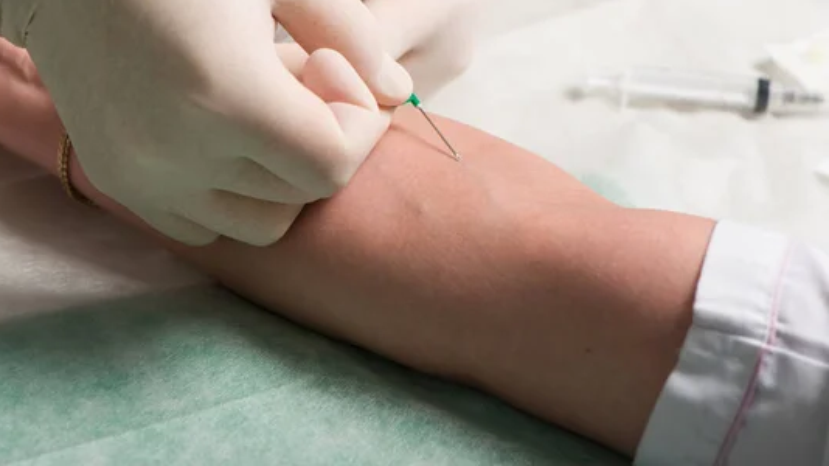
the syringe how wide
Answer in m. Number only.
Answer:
0.013
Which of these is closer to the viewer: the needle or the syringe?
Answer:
needle
